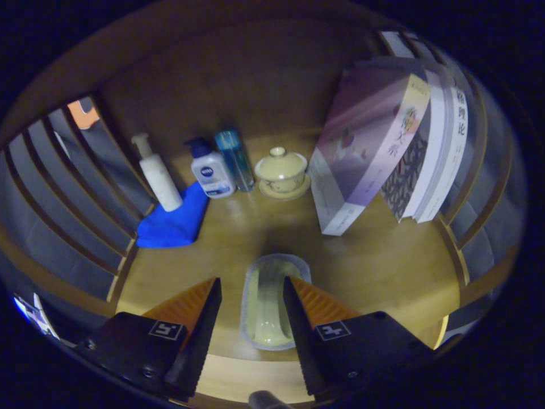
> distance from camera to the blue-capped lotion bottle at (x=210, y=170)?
29.0 centimetres.
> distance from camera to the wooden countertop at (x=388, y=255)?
19.0 centimetres.
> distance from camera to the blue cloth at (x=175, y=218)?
29.1 centimetres.
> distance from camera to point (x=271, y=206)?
30.2 centimetres.
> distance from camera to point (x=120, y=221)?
24.8 centimetres.
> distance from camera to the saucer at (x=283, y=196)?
29.5 centimetres.
